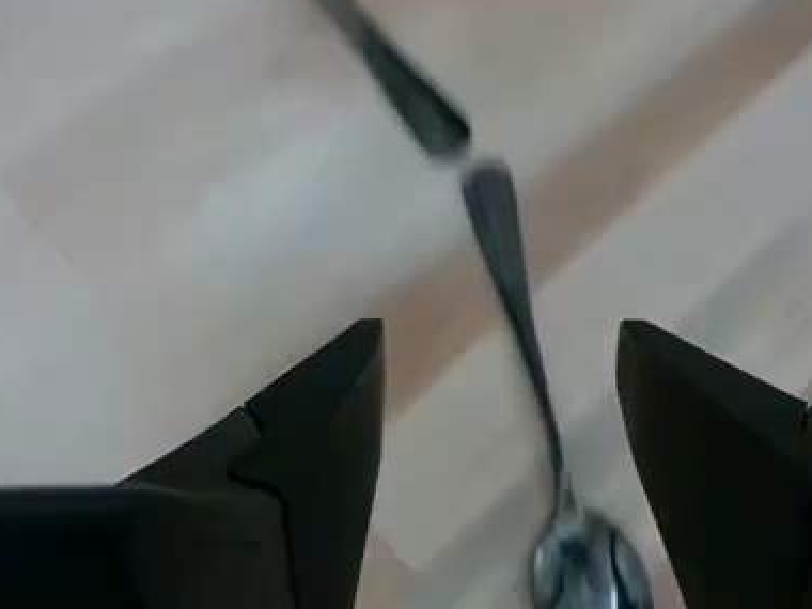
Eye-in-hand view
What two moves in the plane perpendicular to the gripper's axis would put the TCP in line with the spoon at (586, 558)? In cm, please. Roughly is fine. right by 4 centimetres; down by 12 centimetres
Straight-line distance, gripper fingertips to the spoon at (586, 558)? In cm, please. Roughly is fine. 15 centimetres
